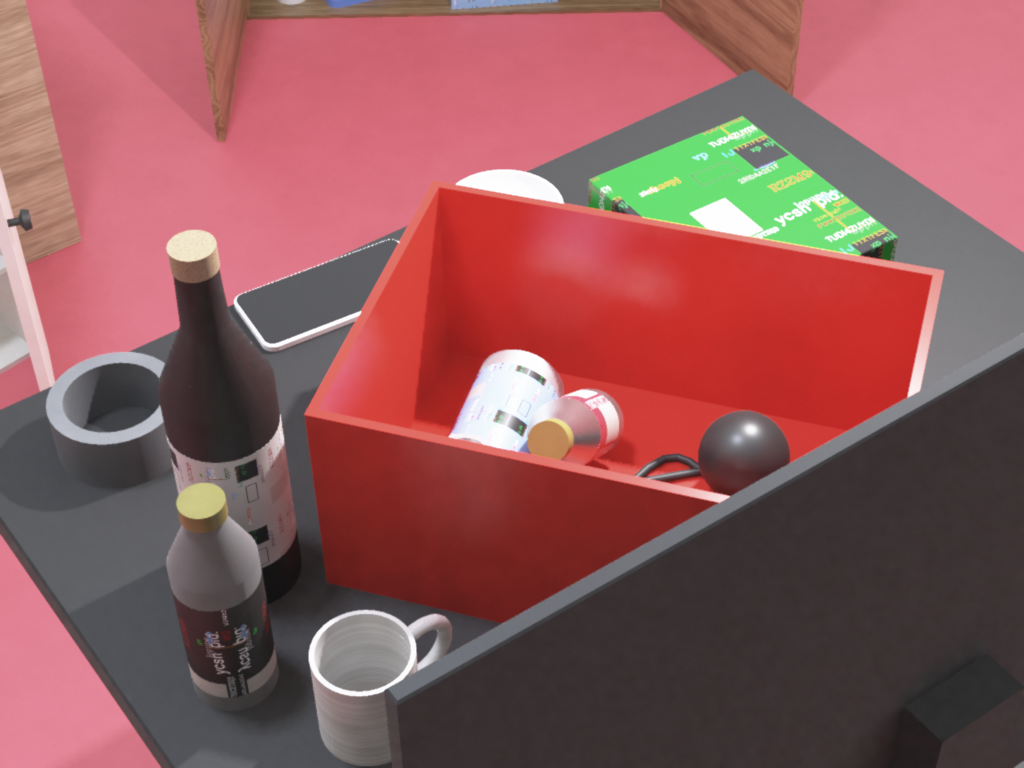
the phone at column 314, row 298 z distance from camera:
148 cm
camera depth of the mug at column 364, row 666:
119 cm
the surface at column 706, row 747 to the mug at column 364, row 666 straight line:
48 cm
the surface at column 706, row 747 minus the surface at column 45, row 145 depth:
-188 cm
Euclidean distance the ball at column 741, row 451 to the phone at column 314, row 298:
41 cm
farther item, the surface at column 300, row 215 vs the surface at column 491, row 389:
the surface at column 300, row 215
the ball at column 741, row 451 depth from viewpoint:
127 cm
